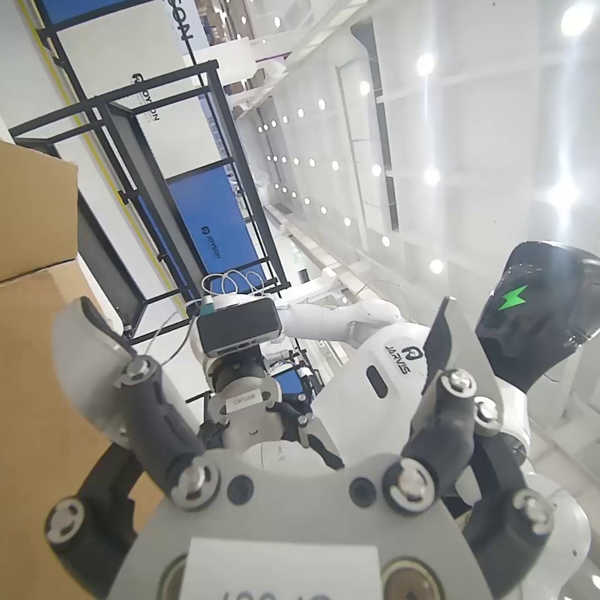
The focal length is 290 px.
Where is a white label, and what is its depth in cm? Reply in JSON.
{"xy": [243, 401], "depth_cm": 27.7}
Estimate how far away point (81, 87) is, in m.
2.29
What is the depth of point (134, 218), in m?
2.82
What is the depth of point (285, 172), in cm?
808.7
